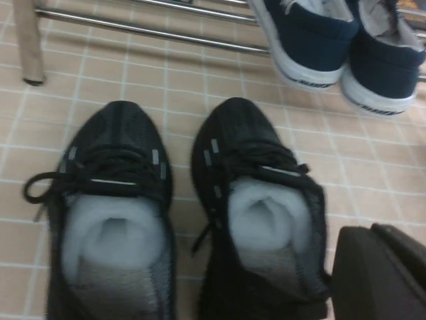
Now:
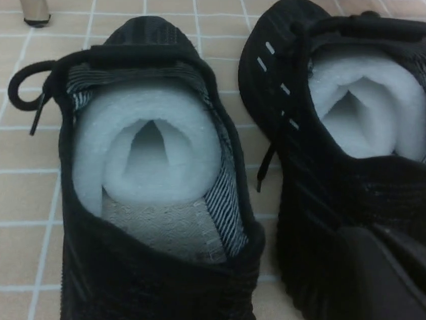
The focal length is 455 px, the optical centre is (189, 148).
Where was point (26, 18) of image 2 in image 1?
[24, 77]
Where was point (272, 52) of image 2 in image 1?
[215, 151]
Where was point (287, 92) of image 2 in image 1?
[217, 195]
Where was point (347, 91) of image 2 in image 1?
[259, 200]
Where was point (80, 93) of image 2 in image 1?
[71, 195]
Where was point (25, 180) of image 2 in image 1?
[19, 229]
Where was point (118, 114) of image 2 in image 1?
[100, 210]
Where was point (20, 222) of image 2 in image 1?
[13, 264]
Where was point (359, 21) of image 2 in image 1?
[268, 163]
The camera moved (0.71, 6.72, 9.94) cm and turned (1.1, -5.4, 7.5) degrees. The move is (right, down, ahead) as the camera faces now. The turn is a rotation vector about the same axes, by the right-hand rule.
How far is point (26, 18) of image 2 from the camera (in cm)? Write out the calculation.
Match in image 1: (24, 77)
Lens distortion: small
Corrected for the turn = (24, 77) rotated by (-1.1, 5.4, -7.5) degrees = (64, 107)
Shift in y = 107 − 18 = 89 px
Pixels from centre = 107 − 148 = -41 px
Depth = (focal length × move down − pixels from centre × move ahead) / shift = (455 × 6.72 − (-41) × 9.94) / 89 = (3057.6 − (-407.54)) / 89 = 3465.14 / 89 = 38.9 cm
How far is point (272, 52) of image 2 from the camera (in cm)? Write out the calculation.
Match in image 1: (215, 151)
Lens distortion: small
Corrected for the turn = (215, 151) rotated by (-1.1, 5.4, -7.5) degrees = (259, 154)
Shift in y = 154 − 52 = 102 px
Pixels from centre = 154 − 148 = 6 px
Depth = (focal length × move down − pixels from centre × move ahead) / shift = (455 × 6.72 − 6 × 9.94) / 102 = (3057.6 − 59.64) / 102 = 2997.96 / 102 = 29.4 cm
